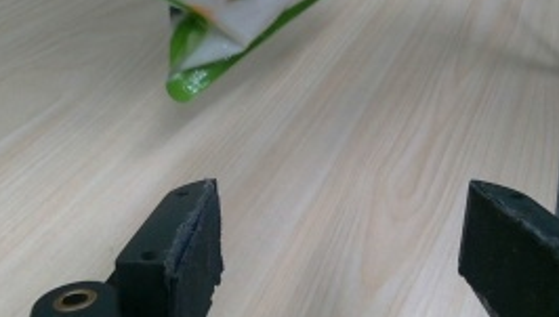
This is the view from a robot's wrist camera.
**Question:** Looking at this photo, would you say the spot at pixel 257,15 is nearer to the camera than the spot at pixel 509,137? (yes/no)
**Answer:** yes

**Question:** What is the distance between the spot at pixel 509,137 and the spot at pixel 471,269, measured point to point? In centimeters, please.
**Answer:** Roughly 17.1 cm in a straight line.

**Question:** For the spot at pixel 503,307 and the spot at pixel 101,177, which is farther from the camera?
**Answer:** The spot at pixel 101,177 is farther.

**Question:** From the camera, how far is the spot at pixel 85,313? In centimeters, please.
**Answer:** The camera is 6.4 cm from the spot at pixel 85,313.

